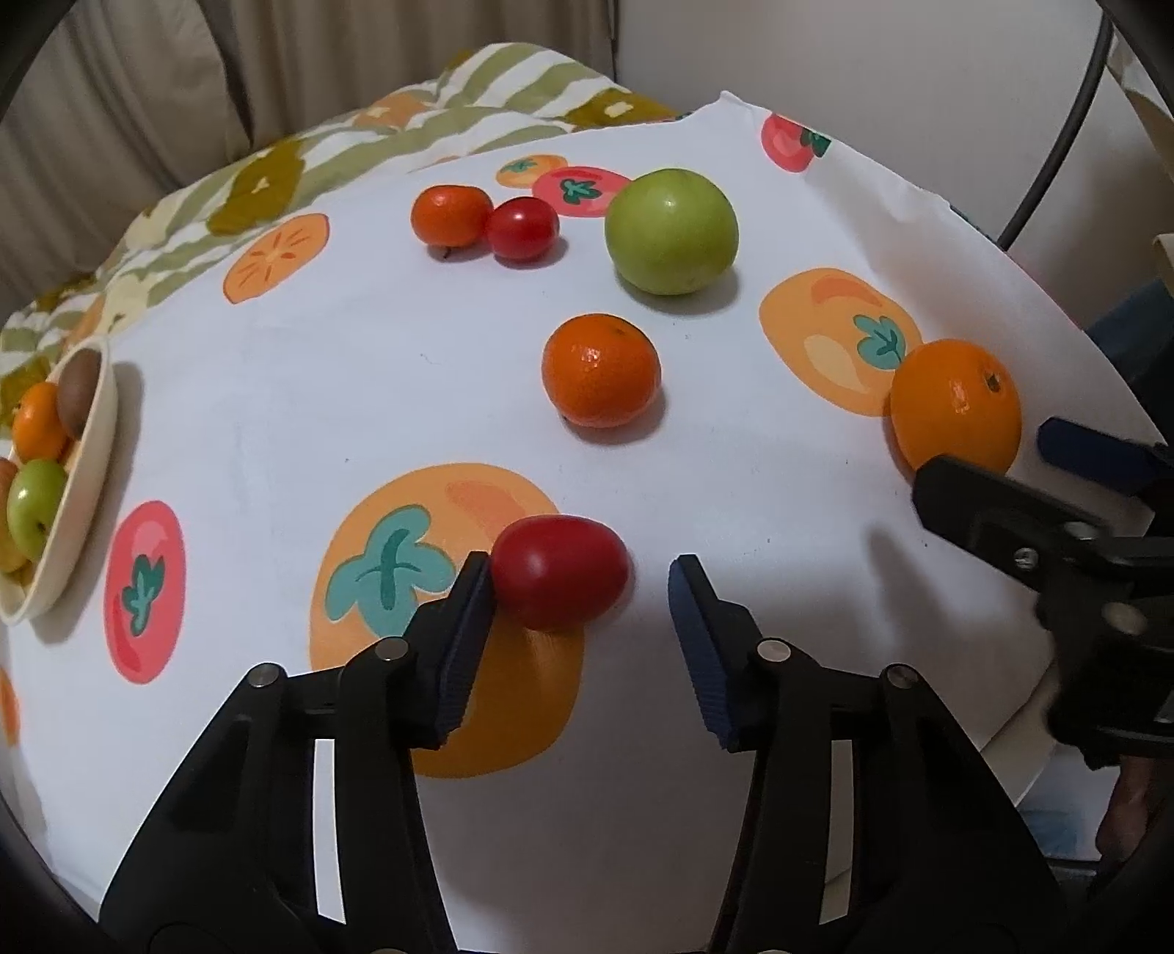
Which one is physically more compact, the large apple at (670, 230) or the red tomato at (560, 571)?

red tomato

Which vertical direction in the image is the red tomato at (560, 571) from the large apple? Answer up or down.

down

